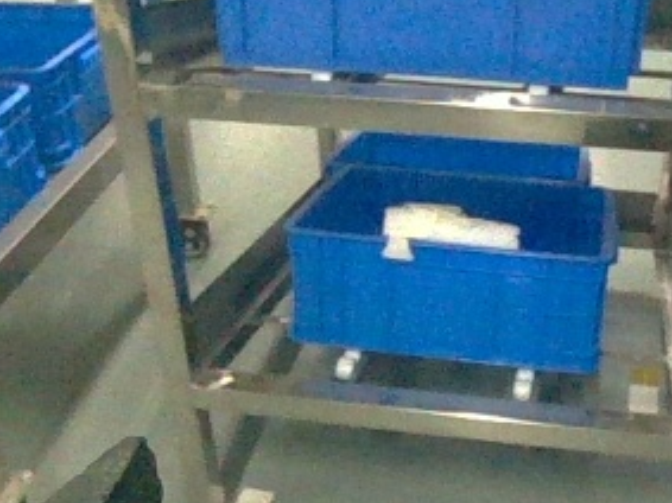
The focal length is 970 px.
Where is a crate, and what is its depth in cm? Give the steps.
Position in the image: (471, 304)
Opposite edges: (293, 255), (603, 280)
Size in the image = √((603 - 293)² + (280 - 255)²) = 311 px
True size ≈ 39.9 cm
Distance = focal length · true size / size in the image = 970 · 39.9 / 311 = 124.4 cm
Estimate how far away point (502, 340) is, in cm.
125.6
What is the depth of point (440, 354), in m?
1.28
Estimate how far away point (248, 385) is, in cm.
121.6
